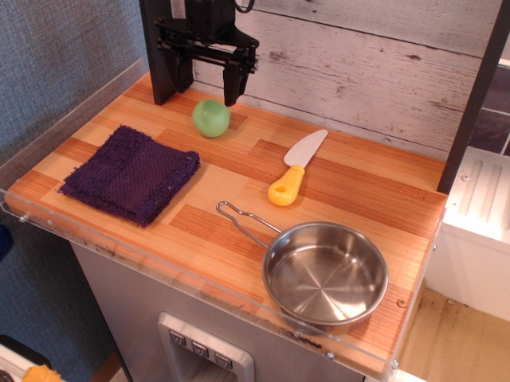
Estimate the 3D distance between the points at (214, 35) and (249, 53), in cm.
3.4
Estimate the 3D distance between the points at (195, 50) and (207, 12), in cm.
4.7
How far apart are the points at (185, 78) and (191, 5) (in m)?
0.085
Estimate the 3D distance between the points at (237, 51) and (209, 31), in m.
0.031
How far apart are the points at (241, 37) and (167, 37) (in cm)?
7.3
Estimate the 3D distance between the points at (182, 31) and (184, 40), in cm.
2.4
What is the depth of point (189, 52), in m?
0.459
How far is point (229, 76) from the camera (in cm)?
44.5
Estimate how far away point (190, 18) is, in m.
0.426
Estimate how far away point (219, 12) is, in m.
0.424
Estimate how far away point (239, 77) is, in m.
0.445
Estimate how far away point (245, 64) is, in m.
0.441
